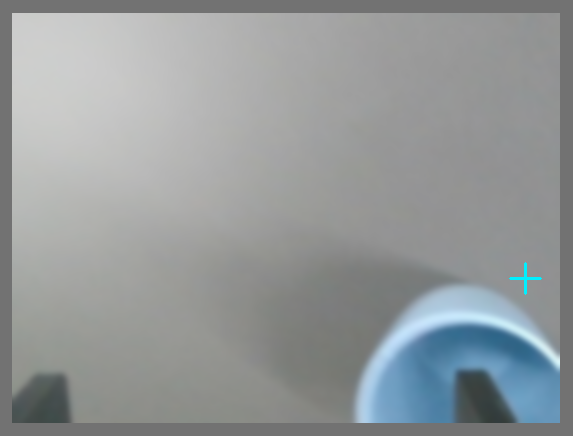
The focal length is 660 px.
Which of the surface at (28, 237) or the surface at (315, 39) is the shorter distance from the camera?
surface at (315, 39)
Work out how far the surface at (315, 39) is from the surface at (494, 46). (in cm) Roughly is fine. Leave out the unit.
9
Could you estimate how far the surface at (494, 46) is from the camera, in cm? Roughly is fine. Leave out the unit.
31
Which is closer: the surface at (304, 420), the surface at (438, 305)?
surface at (438, 305)
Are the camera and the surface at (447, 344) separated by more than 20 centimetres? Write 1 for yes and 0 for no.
1
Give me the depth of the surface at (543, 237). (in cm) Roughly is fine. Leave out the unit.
32
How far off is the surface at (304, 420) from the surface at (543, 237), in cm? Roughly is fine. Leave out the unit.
16
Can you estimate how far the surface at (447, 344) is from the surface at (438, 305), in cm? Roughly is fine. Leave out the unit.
4
